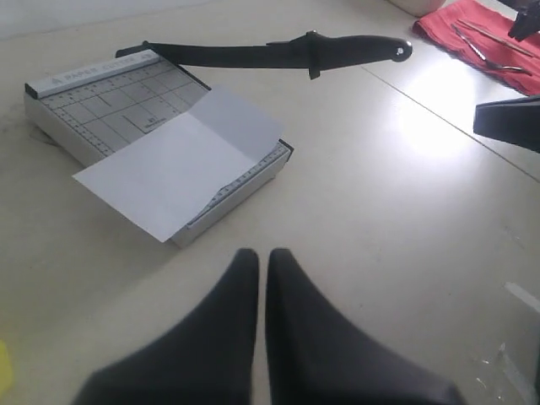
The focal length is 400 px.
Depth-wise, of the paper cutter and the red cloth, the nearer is the paper cutter.
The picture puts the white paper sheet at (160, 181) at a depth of 377 millimetres.
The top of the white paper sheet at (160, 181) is 43 millimetres above the table.
